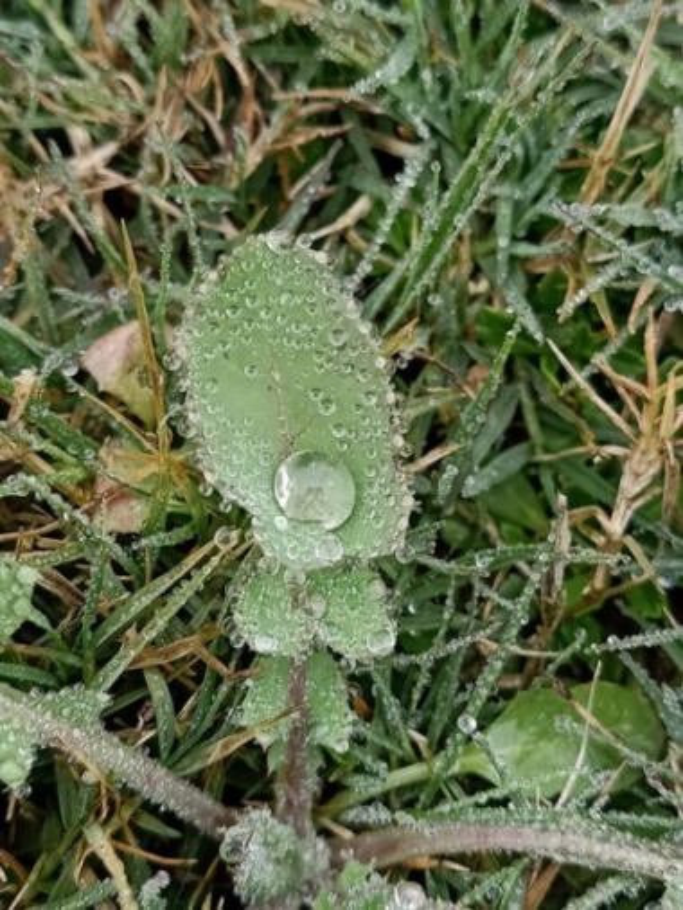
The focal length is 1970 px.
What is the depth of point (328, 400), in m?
0.152
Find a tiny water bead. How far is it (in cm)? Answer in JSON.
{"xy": [315, 490], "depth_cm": 15.2}
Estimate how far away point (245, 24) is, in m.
0.181
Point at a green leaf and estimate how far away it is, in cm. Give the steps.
Location: (293, 407)
Endpoints: (243, 245), (344, 554)
Size in the image = sqrt((344 - 243)^2 + (554 - 245)^2) = 325 px
True size: about 2.5 cm
Depth = focal length * true size / size in the image = 1970 * 2.5 / 325 = 15.2 cm
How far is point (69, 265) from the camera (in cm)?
18.1
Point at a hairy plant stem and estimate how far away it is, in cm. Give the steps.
Location: (297, 763)
Endpoints: (297, 662), (297, 833)
Size in the image = 833 - 662 = 171 px
True size: about 1.4 cm
Depth = focal length * true size / size in the image = 1970 * 1.4 / 171 = 16.1 cm
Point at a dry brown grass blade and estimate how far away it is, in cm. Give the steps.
Location: (592, 392)
Endpoints: (549, 340), (633, 441)
Size in the image = sqrt((633 - 549)^2 + (441 - 340)^2) = 131 px
True size: about 1.2 cm
Depth = focal length * true size / size in the image = 1970 * 1.2 / 131 = 18.0 cm
